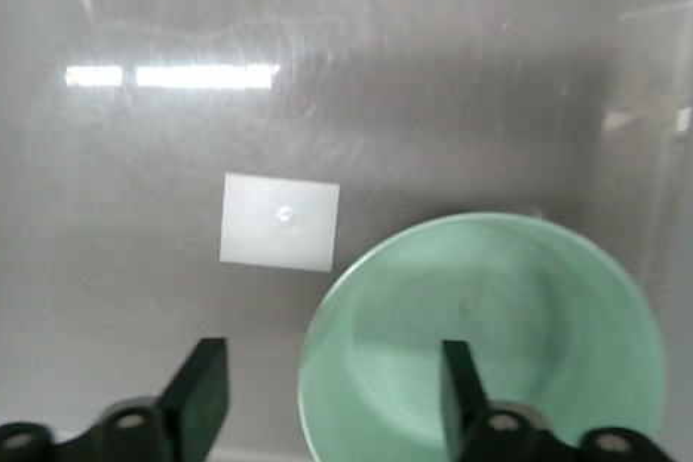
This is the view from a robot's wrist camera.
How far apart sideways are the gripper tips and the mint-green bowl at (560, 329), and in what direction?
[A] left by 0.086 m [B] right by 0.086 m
B

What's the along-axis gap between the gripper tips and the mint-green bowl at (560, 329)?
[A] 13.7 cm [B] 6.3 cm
B

